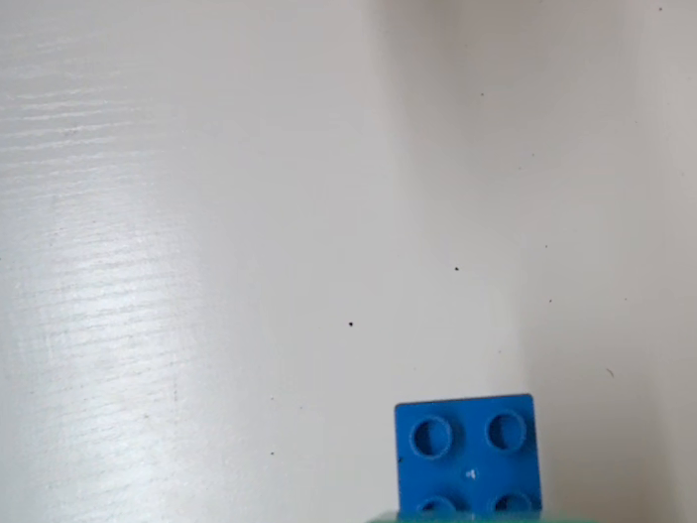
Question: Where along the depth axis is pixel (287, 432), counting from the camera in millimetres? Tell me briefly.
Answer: The distance between the lens and pixel (287, 432) is 244mm.

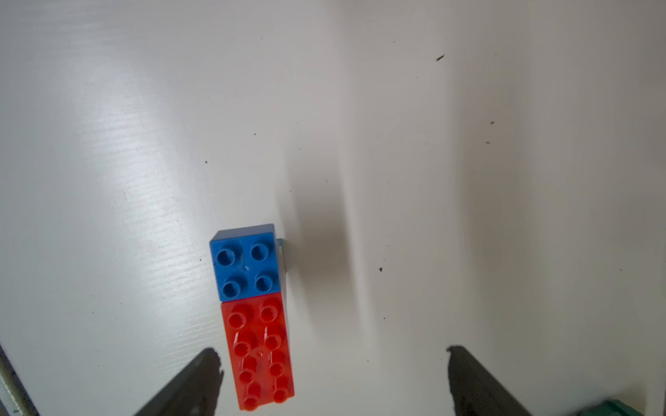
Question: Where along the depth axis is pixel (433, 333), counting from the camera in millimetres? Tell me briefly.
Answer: The distance between the lens and pixel (433, 333) is 288mm.

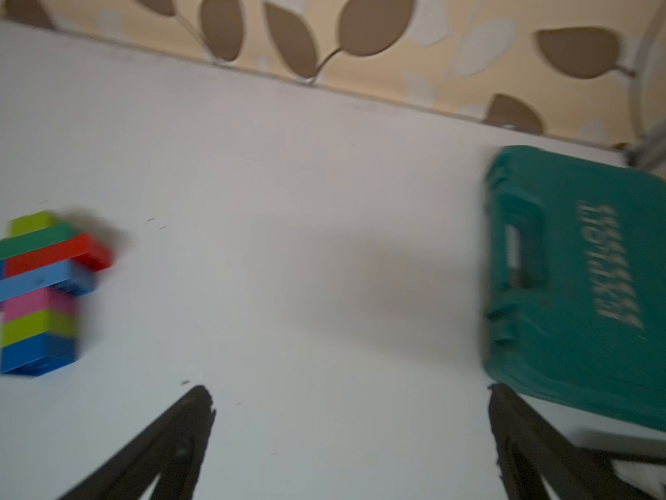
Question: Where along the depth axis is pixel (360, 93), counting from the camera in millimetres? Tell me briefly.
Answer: The distance between the lens and pixel (360, 93) is 416mm.

